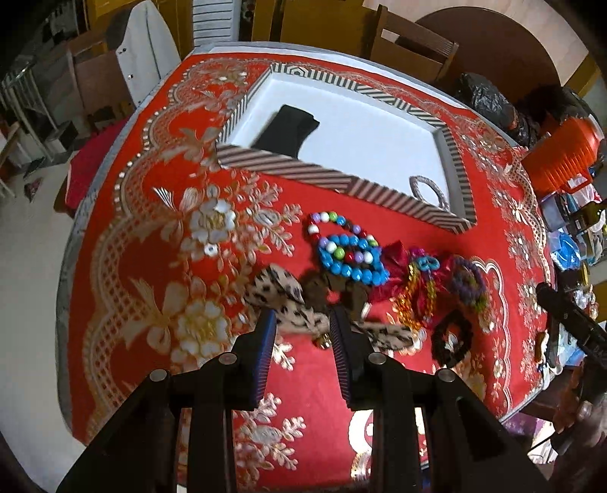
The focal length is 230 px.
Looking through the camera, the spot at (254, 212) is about 9.0 in away.
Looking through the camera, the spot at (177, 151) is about 9.3 in away.
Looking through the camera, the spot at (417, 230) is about 10.3 in away.
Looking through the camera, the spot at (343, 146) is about 11.1 in away.
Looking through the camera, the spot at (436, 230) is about 10.6 in away.
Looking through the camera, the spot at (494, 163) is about 15.7 in away.
